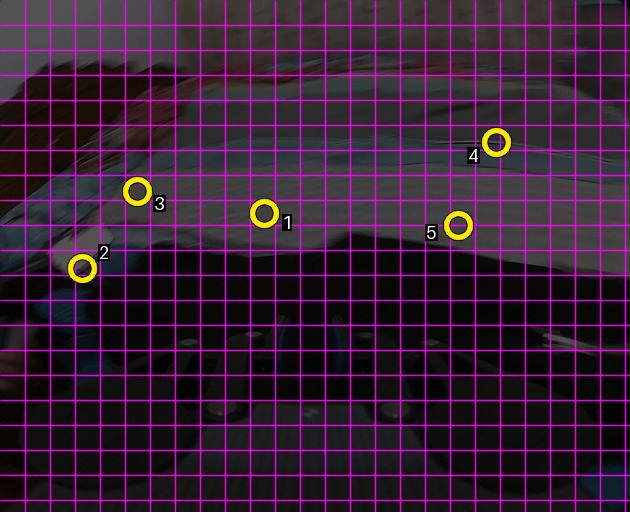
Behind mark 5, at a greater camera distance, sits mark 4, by 0.142 m.
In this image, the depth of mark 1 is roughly 0.457 m.
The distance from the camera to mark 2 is 0.437 m.
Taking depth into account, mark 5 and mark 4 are 0.300 m apart.
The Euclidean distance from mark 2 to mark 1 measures 0.373 m.
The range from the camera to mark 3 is 0.692 m.
